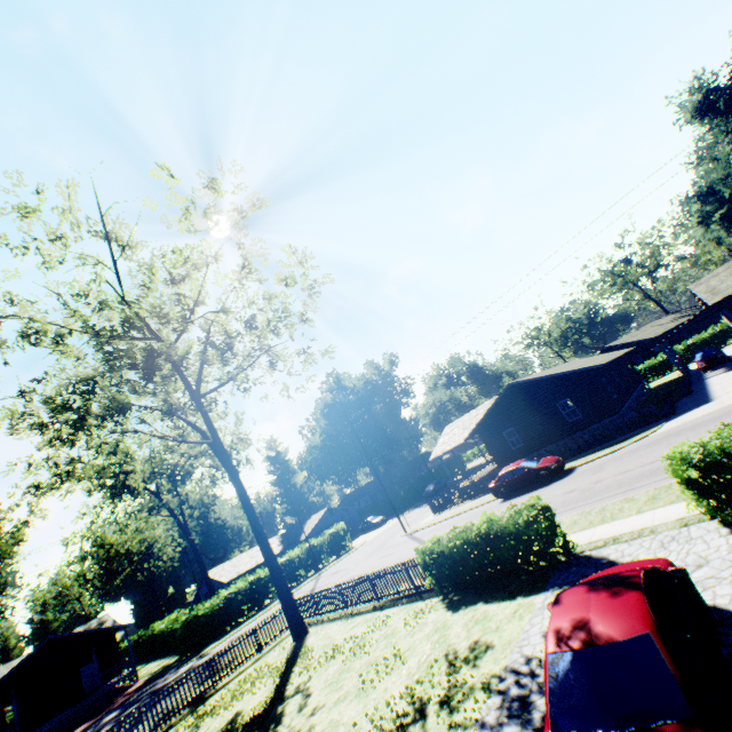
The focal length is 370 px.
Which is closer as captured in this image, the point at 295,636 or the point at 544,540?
the point at 544,540

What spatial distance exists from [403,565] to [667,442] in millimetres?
13372

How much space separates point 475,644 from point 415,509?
39.7 metres

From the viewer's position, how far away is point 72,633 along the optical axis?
1216 inches

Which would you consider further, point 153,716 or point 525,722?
point 153,716

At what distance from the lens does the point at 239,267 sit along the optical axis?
67.1 ft

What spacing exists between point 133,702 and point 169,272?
28.0 metres

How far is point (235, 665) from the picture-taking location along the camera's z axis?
59.8 feet

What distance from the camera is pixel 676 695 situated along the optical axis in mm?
3602

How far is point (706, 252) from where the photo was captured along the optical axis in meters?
70.5

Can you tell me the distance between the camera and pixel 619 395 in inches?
1132

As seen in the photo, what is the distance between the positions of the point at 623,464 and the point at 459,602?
35.4ft

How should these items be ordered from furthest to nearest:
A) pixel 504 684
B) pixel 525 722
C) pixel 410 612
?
pixel 410 612 → pixel 504 684 → pixel 525 722

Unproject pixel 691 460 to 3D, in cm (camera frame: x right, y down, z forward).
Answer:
(742, 215, 834)

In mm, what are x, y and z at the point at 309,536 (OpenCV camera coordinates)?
(-8039, 24279, 51969)

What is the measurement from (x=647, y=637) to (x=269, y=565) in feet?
60.3

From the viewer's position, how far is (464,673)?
26.7 feet

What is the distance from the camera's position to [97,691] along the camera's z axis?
30250 mm

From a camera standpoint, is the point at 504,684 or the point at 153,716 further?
the point at 153,716

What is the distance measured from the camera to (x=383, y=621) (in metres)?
13.9

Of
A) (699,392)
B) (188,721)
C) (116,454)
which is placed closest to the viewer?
(188,721)

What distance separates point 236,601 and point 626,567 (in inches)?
1436

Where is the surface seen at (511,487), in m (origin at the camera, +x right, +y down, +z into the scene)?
(9.33, 7.80, 23.42)
